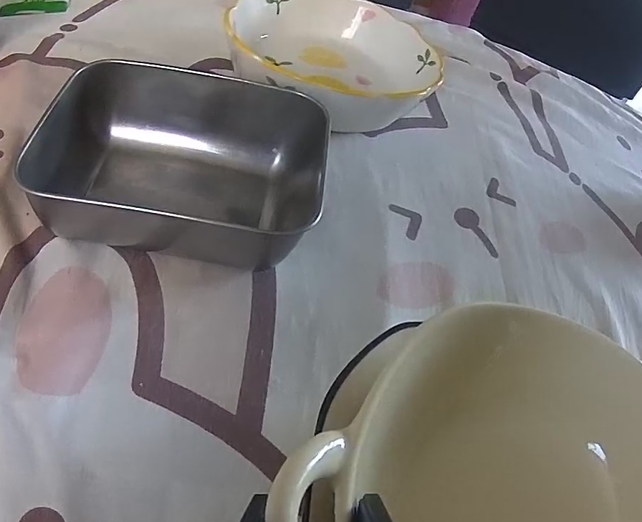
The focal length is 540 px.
Camera-to-pixel (x=342, y=502) range? (in inches)
5.1 in.
What depth would a depth sensor at the camera report for pixel (x=215, y=14)? (in inches)
15.8 in.
Estimate the distance between the camera and pixel (x=337, y=72). (in inches)
14.6 in.
What is the Euclidean distance between pixel (x=157, y=478) and pixel (x=215, y=14)? (in inches)
14.1 in.
Which object has the greater depth, pixel (x=272, y=174) or pixel (x=157, y=478)?
Pixel (x=272, y=174).
am i right that pixel (x=302, y=505) is further from camera than pixel (x=164, y=125)
No.
Please compute the straight-line distance between pixel (x=342, y=502) and pixel (x=302, y=505). (in inches)
0.4 in.
